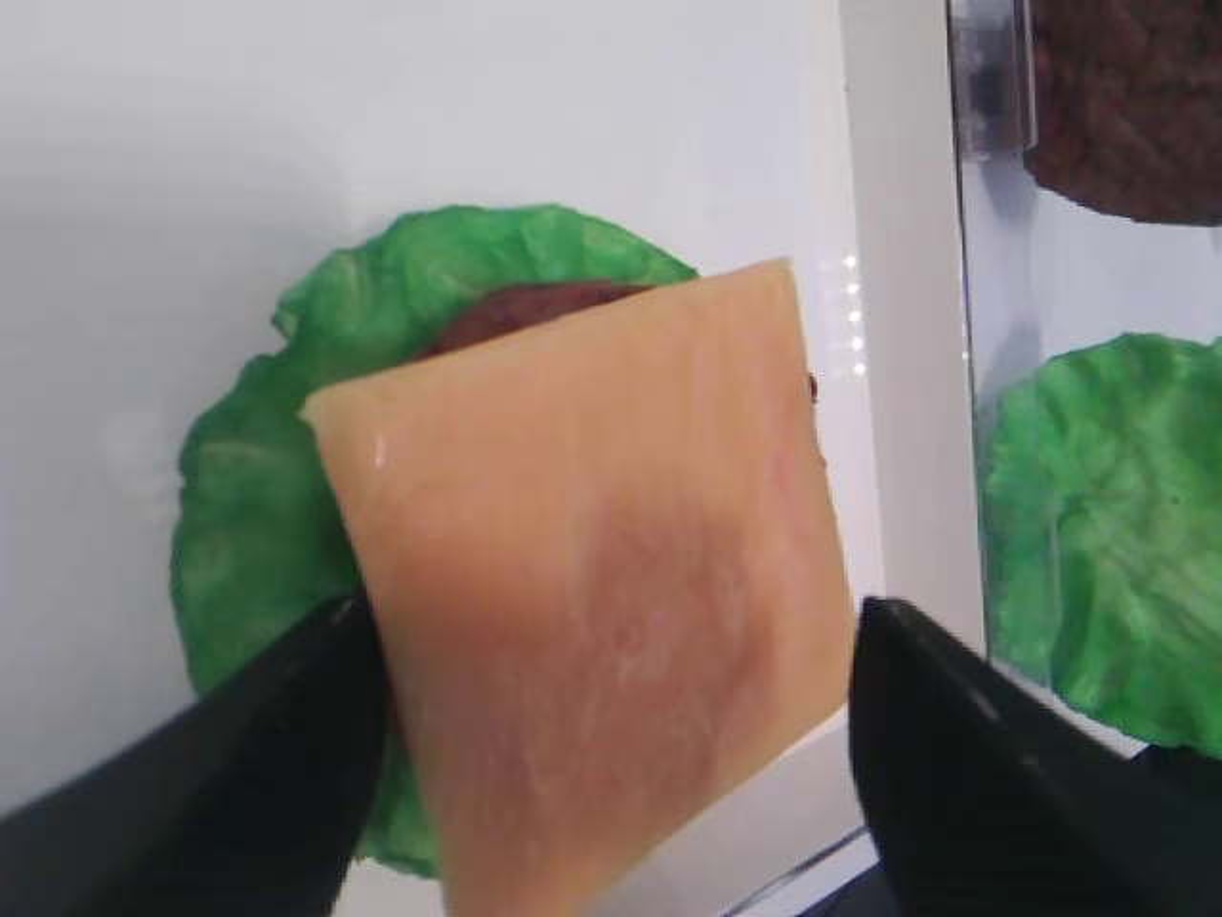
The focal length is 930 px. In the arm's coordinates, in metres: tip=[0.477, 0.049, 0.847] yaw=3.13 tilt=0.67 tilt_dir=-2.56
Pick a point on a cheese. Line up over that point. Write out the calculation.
Cheese: at (594, 633)
Spot straight below the gripper: (560, 610)
Error right in the image: about 0.006 m
Error up in the image: about -0.004 m
Image right, in the arm's axes = (cos(yaw), sin(yaw)) = (cos(3.13), sin(3.13)) = (-1.000, 0.012)
Image up, in the arm's axes = (-sin(yaw), cos(yaw)) = (-0.012, -1.000)
Move = error right * image right + error up * image up = 0.006 * (-1.000, 0.012) + (-0.004) * (-0.012, -1.000) = (-0.006, 0.004) m
New position = tip + move = (0.477, 0.049) + (-0.006, 0.004) = (0.471, 0.053) m
Length of the move = sqrt((-0.006)^2 + 0.004^2) = 0.007 m
Lined up before the move (within 0.02 m)? 0.007 < 0.02, so yes
